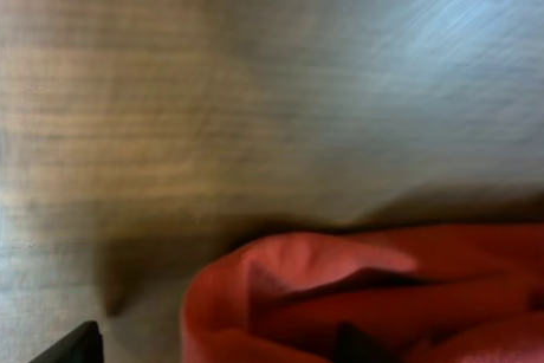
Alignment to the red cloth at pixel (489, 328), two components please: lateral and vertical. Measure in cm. right: 7.0, then up: 0.1
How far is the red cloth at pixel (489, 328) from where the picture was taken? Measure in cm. 9.7
